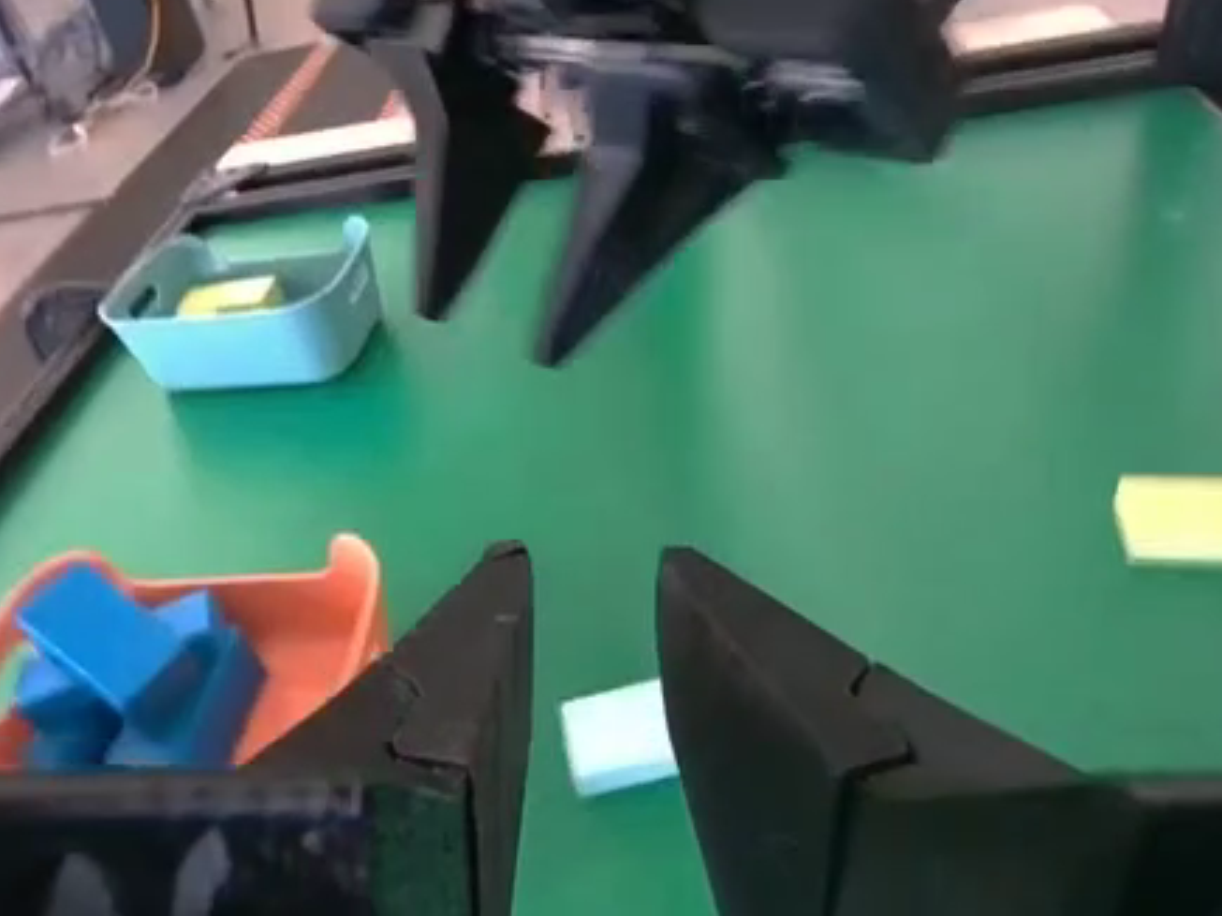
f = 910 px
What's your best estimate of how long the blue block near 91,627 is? Around 0.066 m, longest side.
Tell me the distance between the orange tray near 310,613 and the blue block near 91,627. I'd say 0.083 m.
